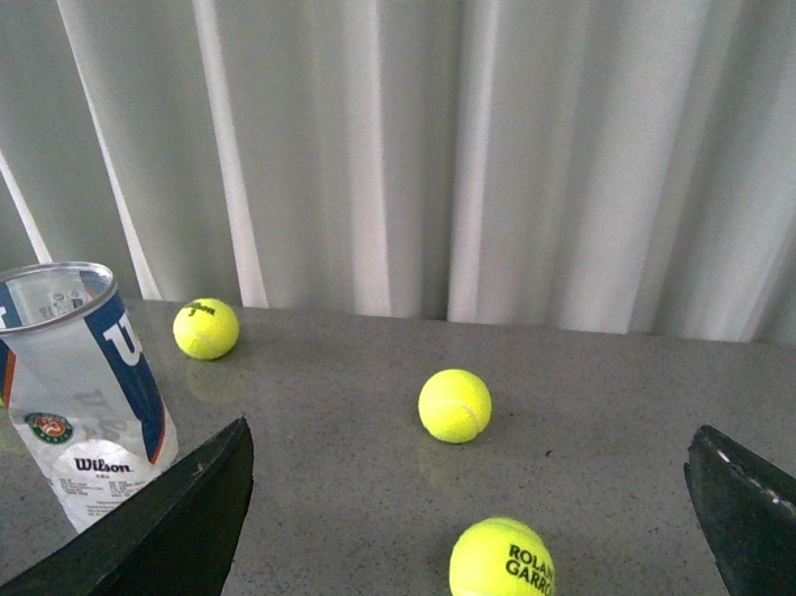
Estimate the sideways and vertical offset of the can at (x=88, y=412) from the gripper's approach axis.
Move 20 cm to the left and 13 cm down.
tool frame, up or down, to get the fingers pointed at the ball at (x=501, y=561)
Move the gripper down.
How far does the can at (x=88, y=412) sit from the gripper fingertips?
Around 29 cm, I'd say.
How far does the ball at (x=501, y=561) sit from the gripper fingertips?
Around 26 cm, I'd say.
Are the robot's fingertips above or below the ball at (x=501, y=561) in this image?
The robot's fingertips appear above the ball at (x=501, y=561) in the image.
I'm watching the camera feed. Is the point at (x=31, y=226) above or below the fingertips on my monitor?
The point at (x=31, y=226) appears above the fingertips in the photo.
